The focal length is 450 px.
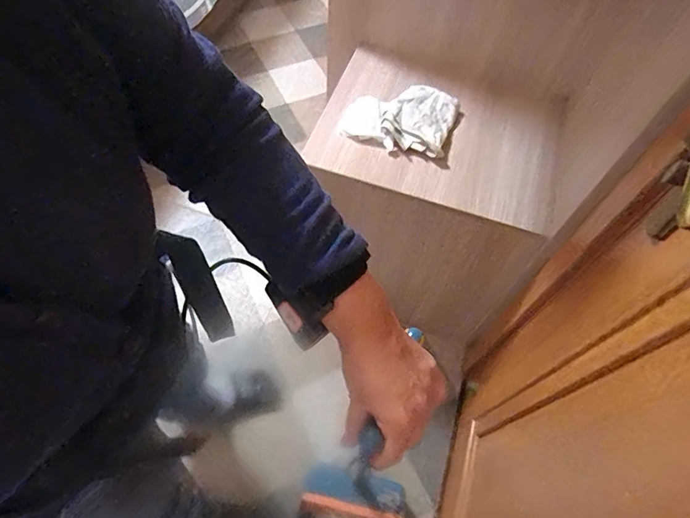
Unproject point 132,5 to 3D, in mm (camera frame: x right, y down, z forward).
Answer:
(-130, -155, 274)

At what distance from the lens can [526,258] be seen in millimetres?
924

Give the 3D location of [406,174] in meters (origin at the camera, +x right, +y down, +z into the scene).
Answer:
(0.122, -0.168, 0.893)

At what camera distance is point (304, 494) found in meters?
1.065

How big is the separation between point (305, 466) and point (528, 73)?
103.0 cm

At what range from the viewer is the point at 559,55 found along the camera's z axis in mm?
822

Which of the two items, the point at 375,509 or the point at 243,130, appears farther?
the point at 375,509

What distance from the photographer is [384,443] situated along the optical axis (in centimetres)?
38.0

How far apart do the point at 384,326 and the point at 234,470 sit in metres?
0.979

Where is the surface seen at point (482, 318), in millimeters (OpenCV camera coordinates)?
(330, 141, 1073)

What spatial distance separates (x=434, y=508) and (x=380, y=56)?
1.115 m

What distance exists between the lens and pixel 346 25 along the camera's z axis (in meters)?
1.037

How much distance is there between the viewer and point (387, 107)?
0.945 meters

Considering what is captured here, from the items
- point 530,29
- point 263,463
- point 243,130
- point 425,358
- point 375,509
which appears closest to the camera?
point 243,130

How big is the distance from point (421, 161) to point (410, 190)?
0.222ft

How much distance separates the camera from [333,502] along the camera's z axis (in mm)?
1037

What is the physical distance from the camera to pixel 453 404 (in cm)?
121.4

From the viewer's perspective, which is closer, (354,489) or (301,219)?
(301,219)

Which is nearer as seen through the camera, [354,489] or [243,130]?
[243,130]

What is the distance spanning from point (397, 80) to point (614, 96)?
0.438 m

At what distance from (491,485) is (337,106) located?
0.853 m

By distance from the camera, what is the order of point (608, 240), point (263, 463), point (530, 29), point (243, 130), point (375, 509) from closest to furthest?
point (243, 130) < point (608, 240) < point (530, 29) < point (375, 509) < point (263, 463)

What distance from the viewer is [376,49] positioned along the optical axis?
106.7 centimetres
